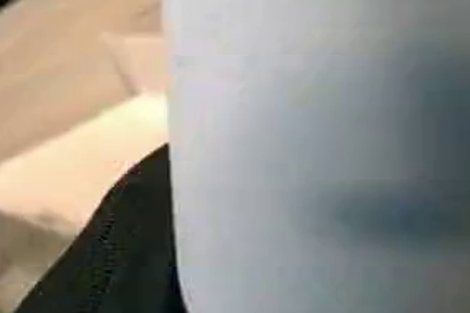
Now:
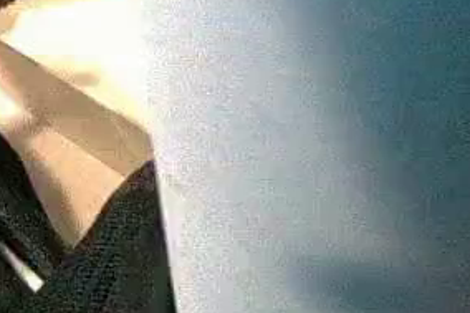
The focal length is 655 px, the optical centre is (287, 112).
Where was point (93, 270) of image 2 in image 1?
on the gripper
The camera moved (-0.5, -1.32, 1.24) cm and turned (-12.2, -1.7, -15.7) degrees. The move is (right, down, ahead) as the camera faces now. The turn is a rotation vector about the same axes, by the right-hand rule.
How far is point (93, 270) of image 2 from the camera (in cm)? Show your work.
Match in image 1: it moves with the camera, so can't triangulate
Estimated depth ≈ 7.8 cm
